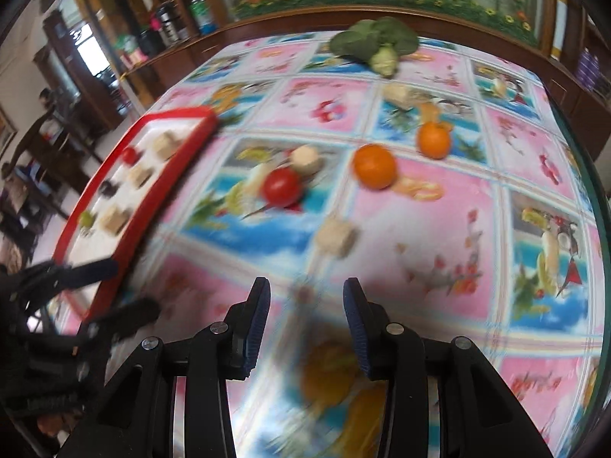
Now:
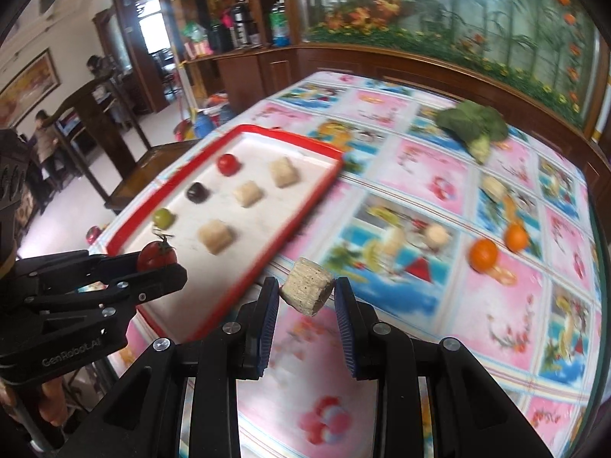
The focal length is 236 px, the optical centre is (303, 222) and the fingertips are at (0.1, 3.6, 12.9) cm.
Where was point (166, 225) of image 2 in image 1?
[89, 225]
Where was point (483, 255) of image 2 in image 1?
[369, 165]
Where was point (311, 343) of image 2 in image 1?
[176, 301]
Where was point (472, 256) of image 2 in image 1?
[357, 171]
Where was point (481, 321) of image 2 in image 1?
[385, 253]
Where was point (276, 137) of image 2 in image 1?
[167, 117]
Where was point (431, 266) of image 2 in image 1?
[305, 194]
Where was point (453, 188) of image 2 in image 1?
[345, 107]
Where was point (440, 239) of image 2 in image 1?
[310, 161]
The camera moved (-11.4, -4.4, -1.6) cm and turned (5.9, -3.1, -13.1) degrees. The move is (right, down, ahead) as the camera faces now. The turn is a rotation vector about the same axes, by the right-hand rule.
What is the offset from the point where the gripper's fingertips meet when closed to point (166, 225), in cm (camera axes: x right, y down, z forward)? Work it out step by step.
Match in image 1: (89, 225)
Lens distortion: too large to triangulate
Depth ~ 26.6 cm
Right of the camera ~ -17.7 cm
Down from the camera ~ 0.5 cm
Offset = (right, down, depth) - fingertips = (-17.7, 0.5, 26.6) - (0.1, 3.6, 12.9) = (-17.8, -3.1, 13.7) cm
Would closing now pinch that exact spot? no
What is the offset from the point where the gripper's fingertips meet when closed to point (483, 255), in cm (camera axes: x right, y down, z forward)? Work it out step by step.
Match in image 1: (369, 165)
Lens distortion: too large to triangulate
Depth ~ 17.8 cm
Right of the camera ~ 17.4 cm
Down from the camera ~ 3.2 cm
Offset = (right, down, depth) - fingertips = (17.4, 3.2, 17.8) - (0.1, 3.6, 12.9) = (17.3, -0.4, 4.9) cm
Would closing now pinch that exact spot? no
